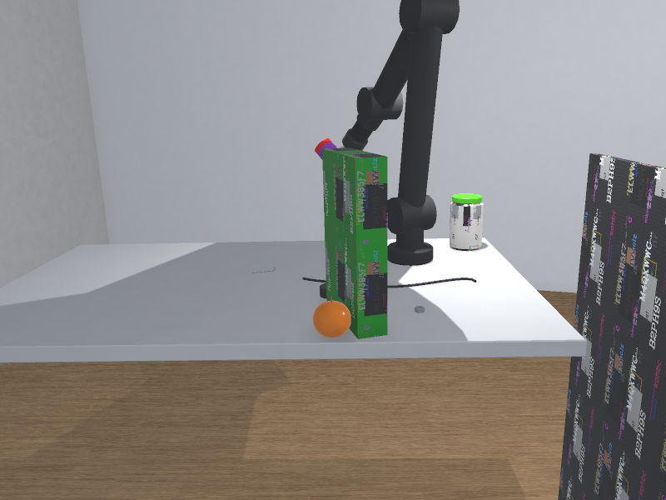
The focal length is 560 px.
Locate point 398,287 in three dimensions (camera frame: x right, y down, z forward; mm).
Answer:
(138, 78, 1182)

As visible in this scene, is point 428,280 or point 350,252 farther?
point 428,280

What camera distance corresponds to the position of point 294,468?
2086 millimetres

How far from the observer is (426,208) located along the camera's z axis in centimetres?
133.0

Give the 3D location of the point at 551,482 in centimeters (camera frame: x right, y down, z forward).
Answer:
(77.1, 82.1, 197.4)

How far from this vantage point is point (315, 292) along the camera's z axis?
1.17 m

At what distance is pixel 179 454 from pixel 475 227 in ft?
4.91

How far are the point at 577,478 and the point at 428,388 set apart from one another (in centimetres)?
101.9

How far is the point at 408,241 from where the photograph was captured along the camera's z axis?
52.99 inches

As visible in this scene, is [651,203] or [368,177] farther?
[651,203]

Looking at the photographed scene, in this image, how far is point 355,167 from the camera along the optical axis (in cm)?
86.1

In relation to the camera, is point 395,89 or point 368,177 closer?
point 368,177

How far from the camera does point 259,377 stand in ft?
9.13

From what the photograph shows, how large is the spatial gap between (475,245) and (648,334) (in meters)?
0.44

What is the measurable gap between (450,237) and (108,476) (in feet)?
5.10

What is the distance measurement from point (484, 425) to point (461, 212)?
125.8cm

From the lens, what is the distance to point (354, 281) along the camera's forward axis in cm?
92.2

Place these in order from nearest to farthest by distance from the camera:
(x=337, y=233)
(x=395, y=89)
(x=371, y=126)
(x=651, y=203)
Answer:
(x=337, y=233) → (x=651, y=203) → (x=395, y=89) → (x=371, y=126)

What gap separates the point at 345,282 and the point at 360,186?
185 millimetres

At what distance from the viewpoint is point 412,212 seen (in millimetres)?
1314

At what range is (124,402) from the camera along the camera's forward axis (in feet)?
8.46

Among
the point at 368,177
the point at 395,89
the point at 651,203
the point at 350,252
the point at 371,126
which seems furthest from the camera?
the point at 371,126

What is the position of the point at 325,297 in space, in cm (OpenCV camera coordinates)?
(-1.4, 9.7, 112.9)
